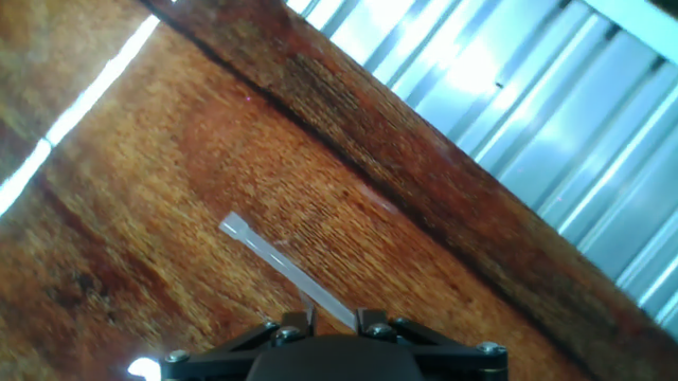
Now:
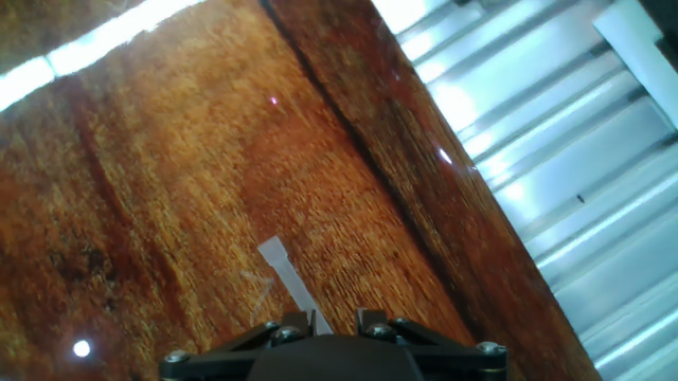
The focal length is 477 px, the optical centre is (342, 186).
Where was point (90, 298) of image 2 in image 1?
[93, 317]
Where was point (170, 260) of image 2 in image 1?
[149, 263]
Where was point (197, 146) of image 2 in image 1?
[136, 156]
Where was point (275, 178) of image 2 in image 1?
[215, 161]
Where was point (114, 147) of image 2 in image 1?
[67, 181]
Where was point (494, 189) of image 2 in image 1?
[414, 105]
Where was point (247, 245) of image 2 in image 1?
[211, 228]
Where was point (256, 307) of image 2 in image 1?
[238, 279]
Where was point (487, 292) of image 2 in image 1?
[437, 199]
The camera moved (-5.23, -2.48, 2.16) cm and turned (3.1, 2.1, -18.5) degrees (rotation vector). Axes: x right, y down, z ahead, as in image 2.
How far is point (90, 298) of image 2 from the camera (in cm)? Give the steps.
In image 1: (93, 317)
Lens distortion: small
With the camera's turn undone = (93, 317) rotated by (-3.1, -2.1, 18.5) degrees = (33, 256)
Shift in x = 33 − 90 = -57 px
Pixels from centre = 33 − 342 = -309 px
Depth = (focal length × move right − pixels from centre × move ahead) ÷ shift = (477 × (-5.23) − (-309) × 2.16) ÷ (-57) = (-2494.71 − (-667.44)) ÷ (-57) = -1827.27 ÷ (-57) = 32.1 cm
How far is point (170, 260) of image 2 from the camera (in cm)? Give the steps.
In image 1: (149, 263)
Lens distortion: small
With the camera's turn undone = (149, 263) rotated by (-3.1, -2.1, 18.5) degrees = (108, 221)
Shift in x = 108 − 170 = -62 px
Pixels from centre = 108 − 342 = -234 px
Depth = (focal length × move right − pixels from centre × move ahead) ÷ shift = (477 × (-5.23) − (-234) × 2.16) ÷ (-62) = (-2494.71 − (-505.44)) ÷ (-62) = -1989.27 ÷ (-62) = 32.1 cm
